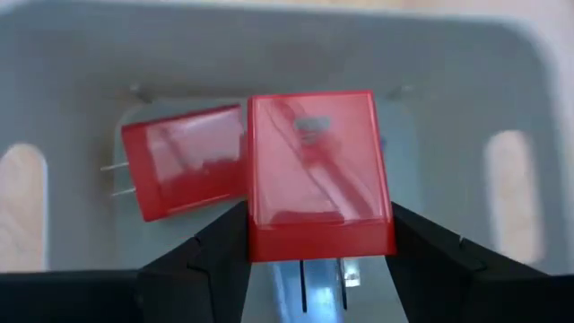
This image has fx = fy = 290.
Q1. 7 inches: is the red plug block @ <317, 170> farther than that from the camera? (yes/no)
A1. no

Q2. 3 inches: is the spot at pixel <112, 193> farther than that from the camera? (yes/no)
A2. yes

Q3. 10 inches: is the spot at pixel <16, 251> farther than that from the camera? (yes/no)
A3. no

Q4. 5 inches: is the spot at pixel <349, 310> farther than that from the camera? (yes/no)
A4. yes

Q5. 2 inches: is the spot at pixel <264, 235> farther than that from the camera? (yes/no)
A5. yes

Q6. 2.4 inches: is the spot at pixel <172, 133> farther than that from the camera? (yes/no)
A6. yes

